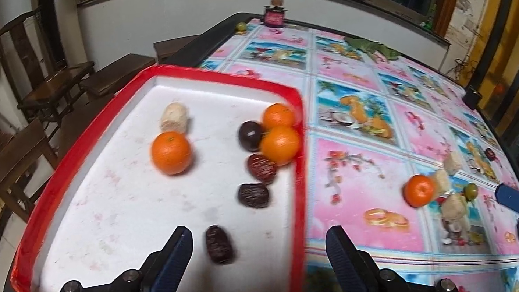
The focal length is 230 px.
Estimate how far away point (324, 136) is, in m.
0.260
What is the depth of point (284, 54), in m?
0.416
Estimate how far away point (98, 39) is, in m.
1.272
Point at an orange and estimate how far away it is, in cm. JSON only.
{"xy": [170, 148], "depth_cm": 17.1}
